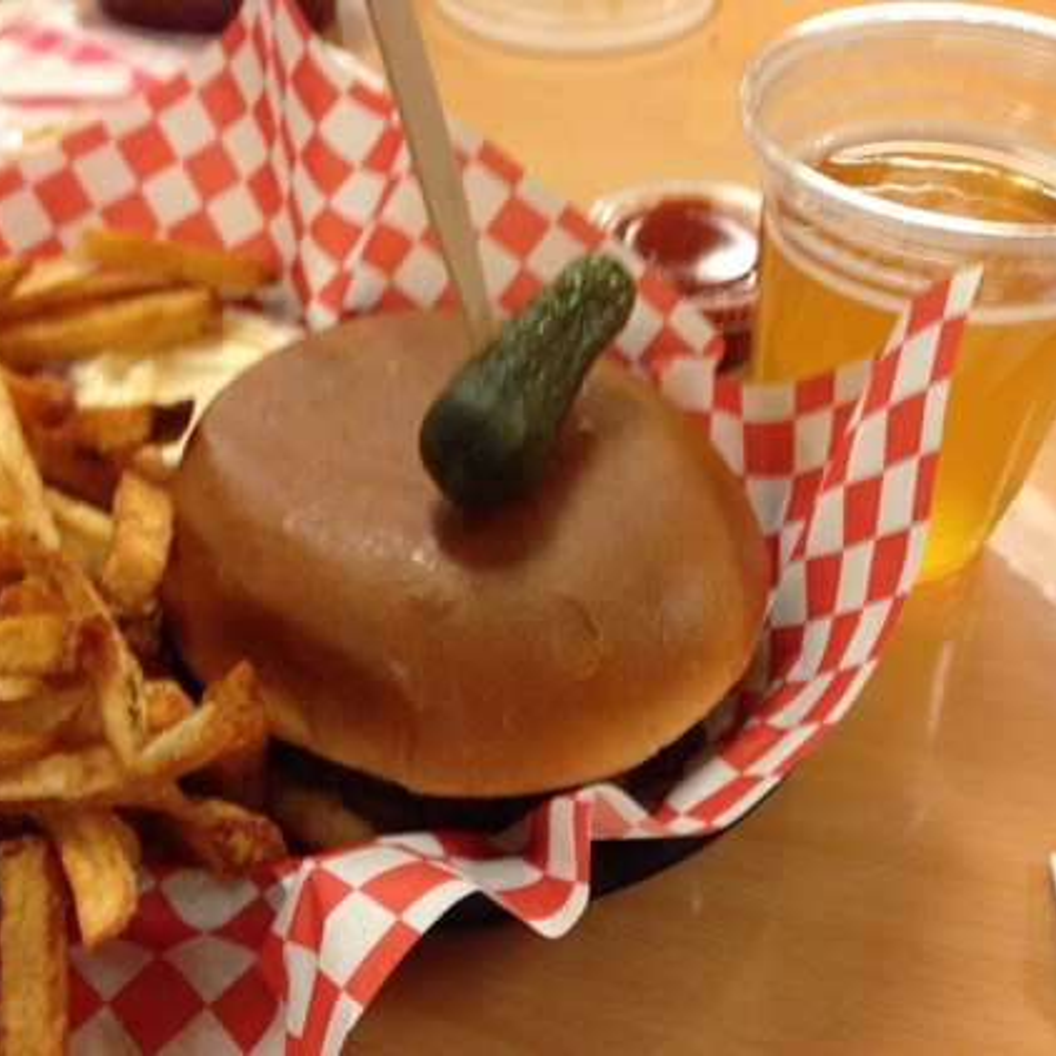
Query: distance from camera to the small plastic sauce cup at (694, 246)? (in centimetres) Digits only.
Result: 49.9
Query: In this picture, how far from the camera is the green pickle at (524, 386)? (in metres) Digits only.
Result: 0.356
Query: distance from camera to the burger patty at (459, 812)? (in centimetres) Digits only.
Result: 36.7
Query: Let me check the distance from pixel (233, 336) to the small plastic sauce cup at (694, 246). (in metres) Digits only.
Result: 0.125
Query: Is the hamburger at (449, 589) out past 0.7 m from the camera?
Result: no
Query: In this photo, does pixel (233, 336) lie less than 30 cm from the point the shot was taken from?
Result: no
